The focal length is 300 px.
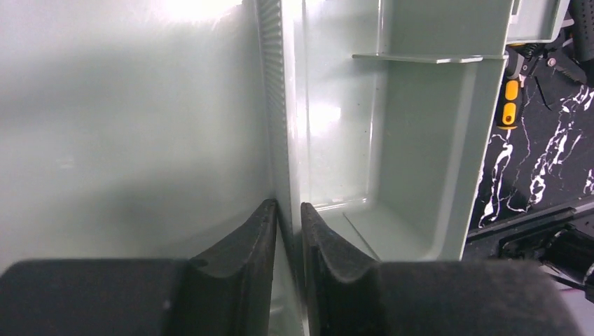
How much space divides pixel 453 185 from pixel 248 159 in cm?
13.5

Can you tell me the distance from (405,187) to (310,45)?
0.127m

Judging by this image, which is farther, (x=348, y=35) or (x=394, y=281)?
(x=348, y=35)

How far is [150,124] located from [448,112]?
7.12 inches

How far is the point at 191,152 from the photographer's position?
0.182 meters

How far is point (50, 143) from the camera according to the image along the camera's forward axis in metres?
0.160

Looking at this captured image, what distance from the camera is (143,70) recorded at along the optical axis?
0.535ft

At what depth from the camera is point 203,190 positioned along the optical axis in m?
0.191

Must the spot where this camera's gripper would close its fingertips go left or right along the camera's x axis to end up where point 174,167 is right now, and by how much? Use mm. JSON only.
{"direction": "left", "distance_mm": 68}

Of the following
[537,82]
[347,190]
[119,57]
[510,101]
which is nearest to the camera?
[119,57]

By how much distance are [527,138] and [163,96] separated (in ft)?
1.296

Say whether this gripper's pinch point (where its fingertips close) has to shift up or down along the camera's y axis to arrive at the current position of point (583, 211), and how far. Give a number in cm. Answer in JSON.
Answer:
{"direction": "down", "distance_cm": 4.1}

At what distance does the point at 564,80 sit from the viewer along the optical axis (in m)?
0.336

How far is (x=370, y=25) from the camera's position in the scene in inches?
8.38

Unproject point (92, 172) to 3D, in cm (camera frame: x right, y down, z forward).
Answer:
(-11.3, 0.1, 17.0)

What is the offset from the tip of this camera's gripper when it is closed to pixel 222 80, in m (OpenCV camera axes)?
(-0.038, -0.070, 0.026)

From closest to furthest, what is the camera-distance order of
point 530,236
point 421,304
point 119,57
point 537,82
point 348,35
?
point 421,304, point 119,57, point 348,35, point 537,82, point 530,236

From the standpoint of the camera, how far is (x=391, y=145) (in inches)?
9.38

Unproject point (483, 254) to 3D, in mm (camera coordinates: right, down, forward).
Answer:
(263, 114, 410)

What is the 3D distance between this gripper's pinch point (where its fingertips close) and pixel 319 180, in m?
0.101

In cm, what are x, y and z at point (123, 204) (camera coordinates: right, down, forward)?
(-10.1, 2.0, 18.1)

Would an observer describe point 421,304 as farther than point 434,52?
No

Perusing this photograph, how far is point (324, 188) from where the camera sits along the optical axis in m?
0.251

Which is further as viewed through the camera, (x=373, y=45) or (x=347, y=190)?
(x=347, y=190)

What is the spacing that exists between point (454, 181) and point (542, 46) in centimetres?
22.9

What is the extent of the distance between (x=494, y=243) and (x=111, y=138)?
1.510 feet

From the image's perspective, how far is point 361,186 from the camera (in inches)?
10.13
